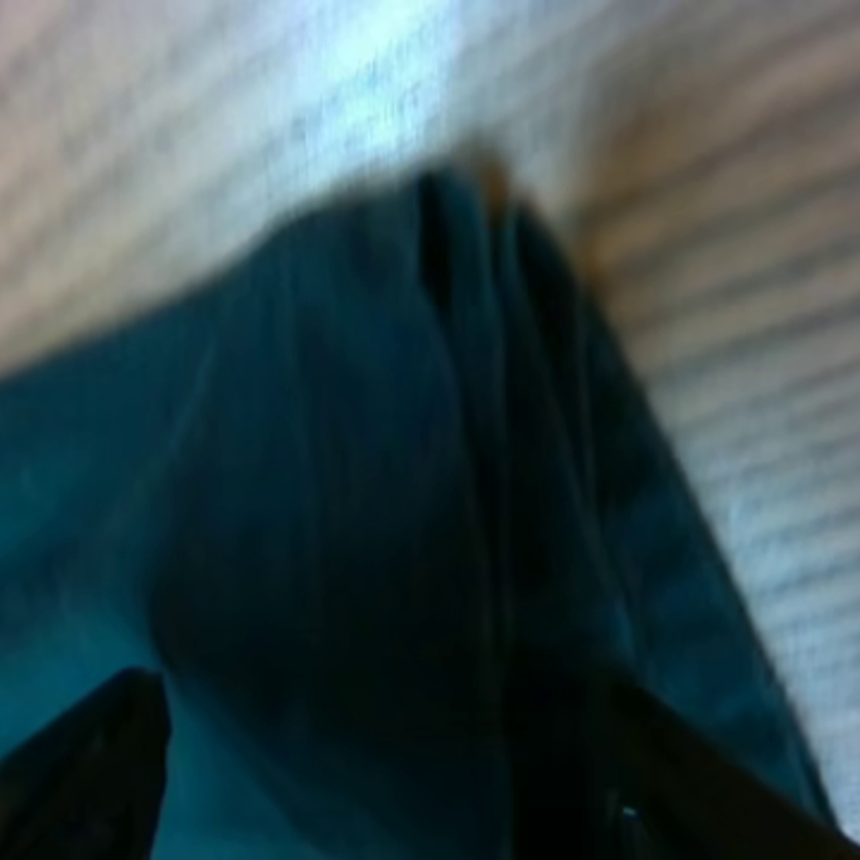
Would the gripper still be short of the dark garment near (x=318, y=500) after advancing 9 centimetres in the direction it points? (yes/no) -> No
